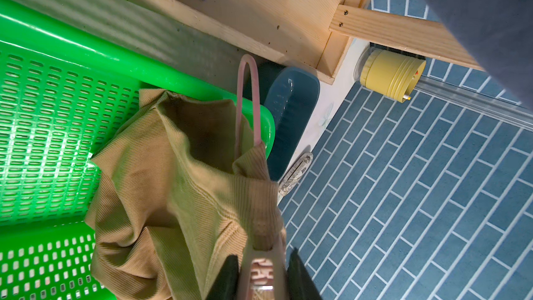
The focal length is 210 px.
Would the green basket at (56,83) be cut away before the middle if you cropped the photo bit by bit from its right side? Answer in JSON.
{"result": "no"}
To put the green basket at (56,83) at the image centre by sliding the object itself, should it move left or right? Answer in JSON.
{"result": "right"}
